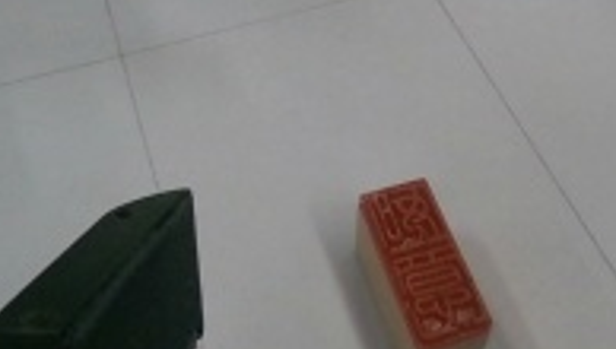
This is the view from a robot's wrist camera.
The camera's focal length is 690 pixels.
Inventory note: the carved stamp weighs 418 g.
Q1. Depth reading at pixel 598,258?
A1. 0.155 metres

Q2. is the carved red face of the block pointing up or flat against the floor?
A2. The carved red face is pointing up, towards the camera.

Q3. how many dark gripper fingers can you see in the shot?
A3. Just one

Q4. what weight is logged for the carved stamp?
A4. 418 g

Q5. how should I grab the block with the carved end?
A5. Grip it by its pale sides and keep the jaws off the carved red face so it doesn't smear or chip.

